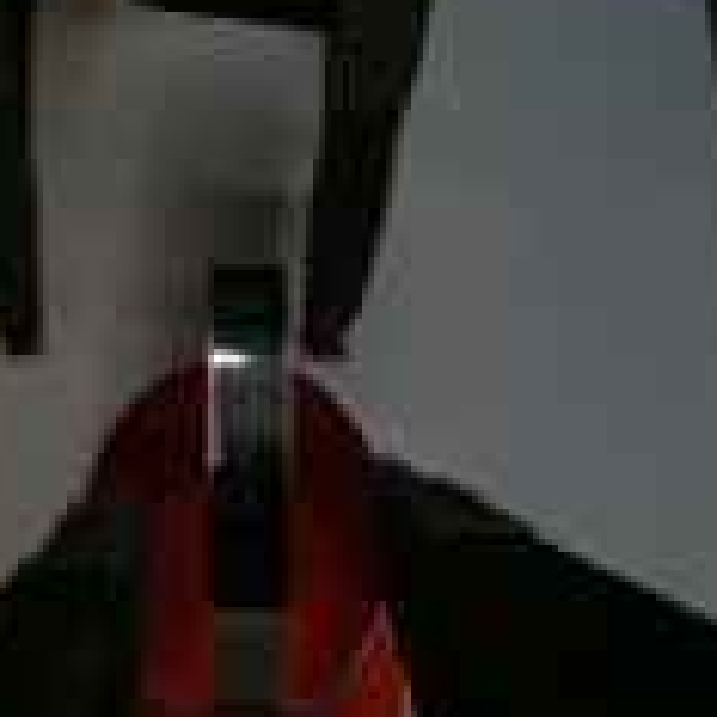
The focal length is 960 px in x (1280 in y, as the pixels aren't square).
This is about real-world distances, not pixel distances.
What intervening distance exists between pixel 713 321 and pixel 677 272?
14 millimetres

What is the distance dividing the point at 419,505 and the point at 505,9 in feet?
0.693

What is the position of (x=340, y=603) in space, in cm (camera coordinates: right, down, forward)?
(-0.4, 3.8, 19.8)

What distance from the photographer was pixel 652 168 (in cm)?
29.1

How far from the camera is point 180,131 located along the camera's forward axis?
0.273 m

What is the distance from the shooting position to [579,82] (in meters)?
0.302

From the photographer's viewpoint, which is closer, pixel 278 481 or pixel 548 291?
pixel 278 481

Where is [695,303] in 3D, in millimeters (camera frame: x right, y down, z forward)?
(89, -11, 272)

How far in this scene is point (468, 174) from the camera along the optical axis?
0.281 m

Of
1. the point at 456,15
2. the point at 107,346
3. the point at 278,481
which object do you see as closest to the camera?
the point at 278,481

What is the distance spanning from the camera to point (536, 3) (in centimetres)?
31.6

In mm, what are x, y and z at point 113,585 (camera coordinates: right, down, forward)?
(-29, 20, 111)

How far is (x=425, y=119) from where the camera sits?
287mm

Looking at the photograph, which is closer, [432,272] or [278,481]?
[278,481]

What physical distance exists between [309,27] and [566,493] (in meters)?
0.133

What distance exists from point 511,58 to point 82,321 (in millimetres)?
146

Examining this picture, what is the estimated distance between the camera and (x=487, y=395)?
249 mm

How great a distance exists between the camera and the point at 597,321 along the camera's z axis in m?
0.264

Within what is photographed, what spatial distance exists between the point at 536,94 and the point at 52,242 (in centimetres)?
14.6

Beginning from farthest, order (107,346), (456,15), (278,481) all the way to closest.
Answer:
1. (456,15)
2. (107,346)
3. (278,481)

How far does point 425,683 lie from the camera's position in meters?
0.128
